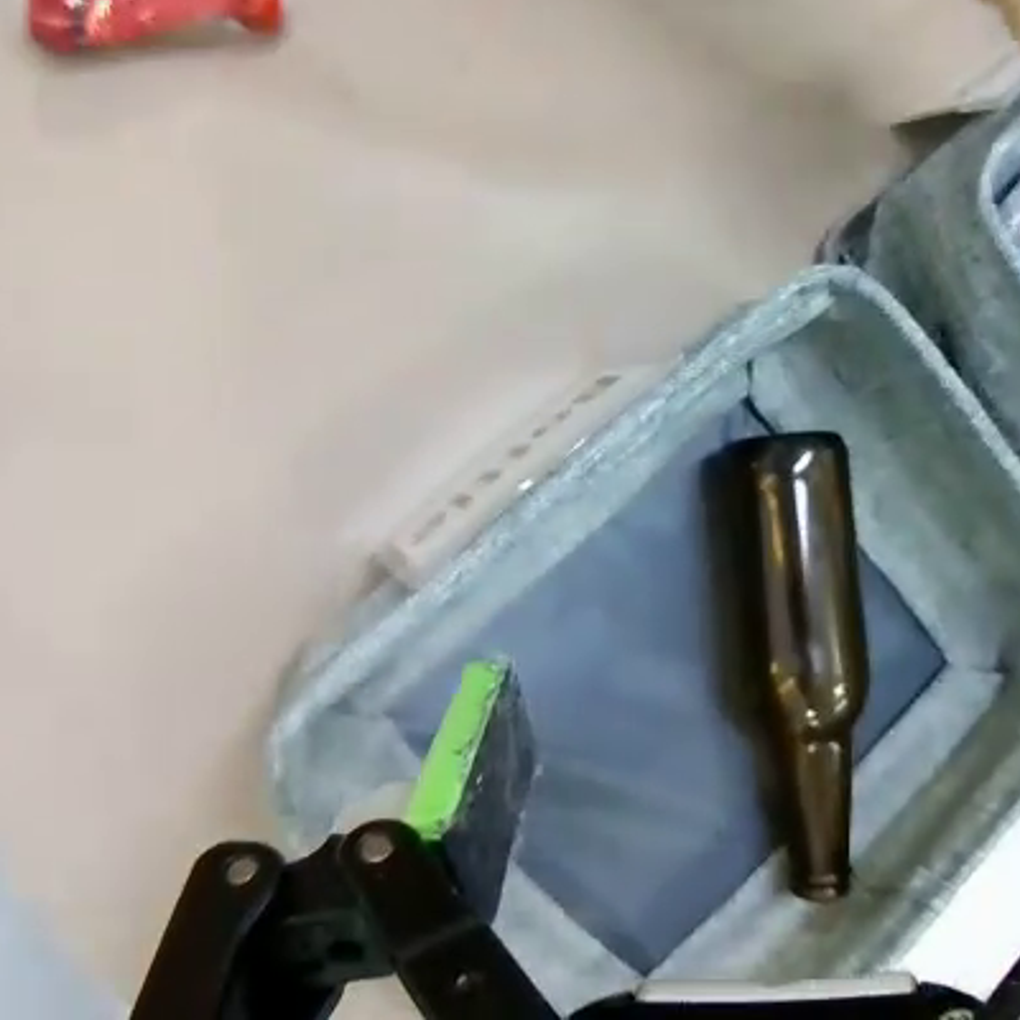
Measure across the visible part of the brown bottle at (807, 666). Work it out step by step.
Physical size ≈ 4.1 cm
Opposite edges: (765, 671), (866, 661)
Size in the image = √((866 − 765)² + (671 − 661)²) = 101 px
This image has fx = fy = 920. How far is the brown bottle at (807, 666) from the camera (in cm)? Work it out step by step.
Distance = focal length × physical size / size in the image = 920 × 4.1 / 101 = 37.3 cm
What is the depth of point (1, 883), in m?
0.288
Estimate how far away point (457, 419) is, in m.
0.377
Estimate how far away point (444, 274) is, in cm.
38.6
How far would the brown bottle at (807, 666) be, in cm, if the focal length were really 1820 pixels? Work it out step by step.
Distance = focal length × physical size / size in the image = 1820 × 4.1 / 101 = 73.9 cm
